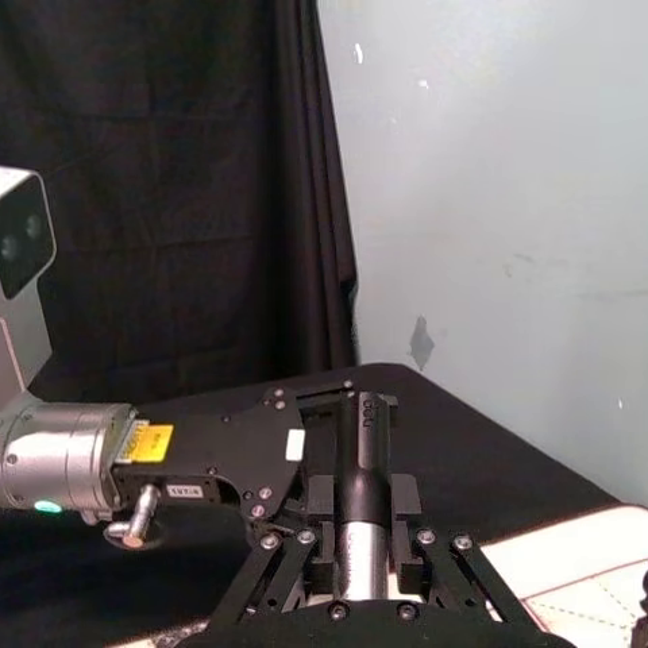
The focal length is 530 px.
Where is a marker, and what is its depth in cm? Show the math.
Pixel: (365, 473)
Endpoints: (335, 496), (390, 496)
Apparent span = 390 - 335 = 55 px
Physical span: about 1.7 cm
Distance from the camera = focal length * physical span / apparent span = 530 * 1.7 / 55 = 16.4 cm
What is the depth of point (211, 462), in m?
0.266
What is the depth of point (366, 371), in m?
0.681
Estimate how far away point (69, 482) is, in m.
0.260
